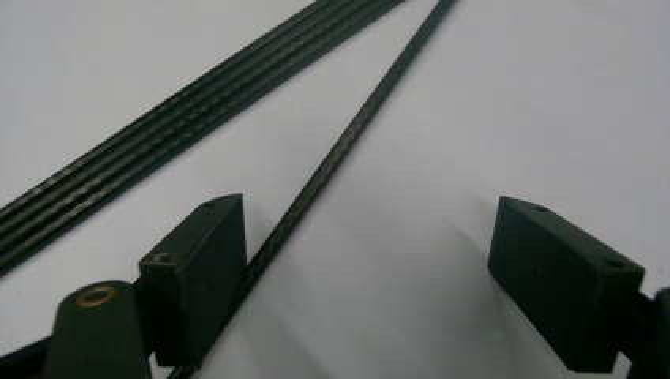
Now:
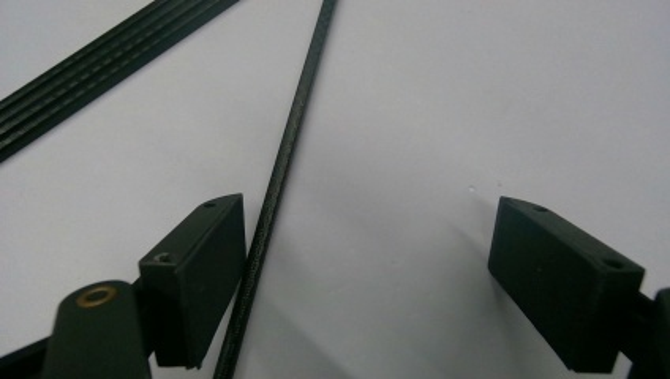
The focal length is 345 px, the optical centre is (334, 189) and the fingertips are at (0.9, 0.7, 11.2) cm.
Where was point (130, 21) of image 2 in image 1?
[217, 71]
